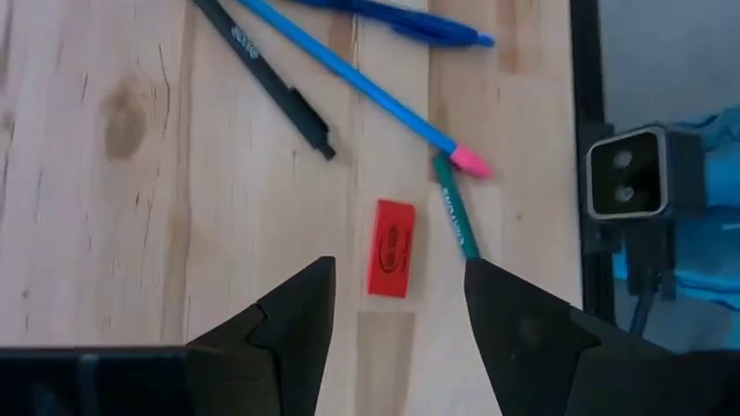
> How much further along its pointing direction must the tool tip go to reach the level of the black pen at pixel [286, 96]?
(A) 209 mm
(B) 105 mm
(B)
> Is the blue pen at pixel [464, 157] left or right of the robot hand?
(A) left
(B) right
(B)
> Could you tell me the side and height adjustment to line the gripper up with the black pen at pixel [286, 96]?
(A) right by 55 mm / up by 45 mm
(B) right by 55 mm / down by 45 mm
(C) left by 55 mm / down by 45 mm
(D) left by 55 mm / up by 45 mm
(D)
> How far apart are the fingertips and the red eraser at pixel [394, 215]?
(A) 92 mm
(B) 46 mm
(A)
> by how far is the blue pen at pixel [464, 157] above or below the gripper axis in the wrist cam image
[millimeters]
up by 13 mm
